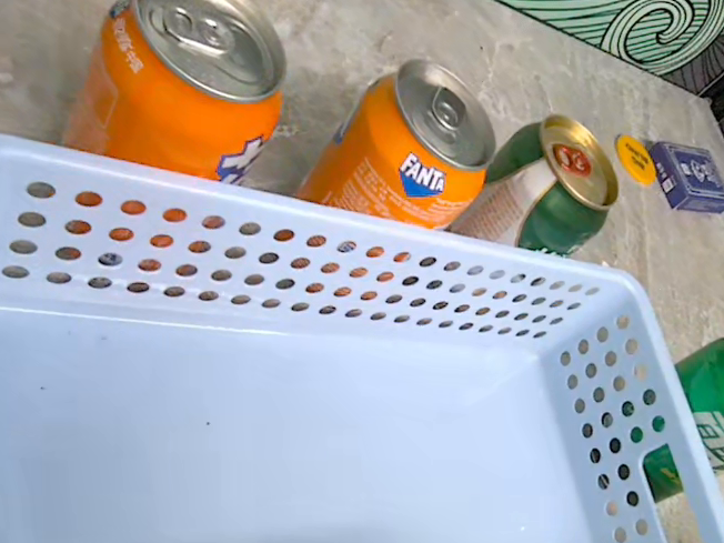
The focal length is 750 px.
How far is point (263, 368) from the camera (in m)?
0.34
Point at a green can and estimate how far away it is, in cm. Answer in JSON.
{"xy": [546, 198], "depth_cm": 36.9}
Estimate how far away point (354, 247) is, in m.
0.32
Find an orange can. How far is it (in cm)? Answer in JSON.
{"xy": [183, 87], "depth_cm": 25.0}
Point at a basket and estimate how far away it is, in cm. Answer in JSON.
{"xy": [294, 430], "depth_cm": 34.2}
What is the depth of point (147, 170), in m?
0.26
